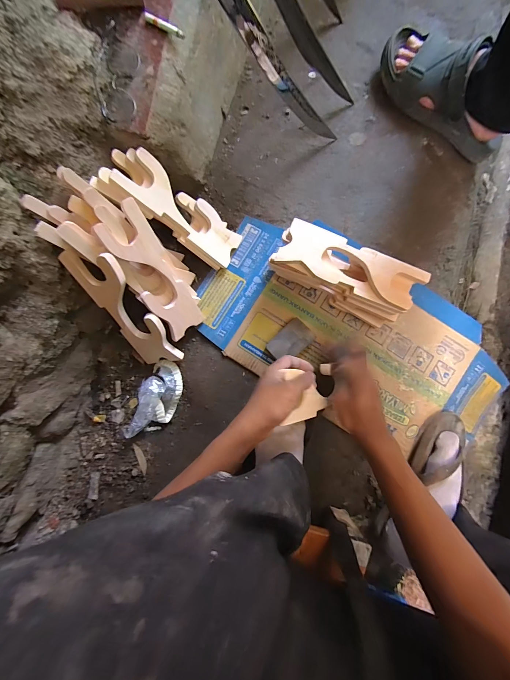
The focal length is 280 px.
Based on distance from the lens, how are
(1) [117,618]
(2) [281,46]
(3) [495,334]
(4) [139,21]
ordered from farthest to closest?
(3) [495,334] > (2) [281,46] > (4) [139,21] > (1) [117,618]

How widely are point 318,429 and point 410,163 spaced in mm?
541

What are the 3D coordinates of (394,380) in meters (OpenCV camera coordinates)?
(0.260, 0.076, 0.523)

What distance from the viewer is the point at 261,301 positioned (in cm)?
52.7

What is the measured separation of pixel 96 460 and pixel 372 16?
1.054 metres

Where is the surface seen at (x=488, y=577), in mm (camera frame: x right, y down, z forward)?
(213, 216, 255)

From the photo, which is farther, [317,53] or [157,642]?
[317,53]

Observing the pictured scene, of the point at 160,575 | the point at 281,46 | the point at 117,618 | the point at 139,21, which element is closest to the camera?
the point at 117,618

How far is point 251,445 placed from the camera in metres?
0.323

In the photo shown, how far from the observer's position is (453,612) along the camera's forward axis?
0.253 metres

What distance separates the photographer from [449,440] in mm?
489

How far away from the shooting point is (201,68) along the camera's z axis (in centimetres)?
45.7

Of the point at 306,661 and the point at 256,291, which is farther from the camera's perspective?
the point at 256,291

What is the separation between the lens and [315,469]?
0.525 metres

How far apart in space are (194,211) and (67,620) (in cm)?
52.8

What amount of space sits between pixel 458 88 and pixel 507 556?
722 mm

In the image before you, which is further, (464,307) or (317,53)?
(464,307)

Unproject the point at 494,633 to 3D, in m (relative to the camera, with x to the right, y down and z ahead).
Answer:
(0.196, 0.240, 0.229)

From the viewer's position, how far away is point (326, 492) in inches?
20.65

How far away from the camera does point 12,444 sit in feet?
1.385

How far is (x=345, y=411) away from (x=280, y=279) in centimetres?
27.0

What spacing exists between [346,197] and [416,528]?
0.533m

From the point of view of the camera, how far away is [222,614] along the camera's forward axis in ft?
0.353
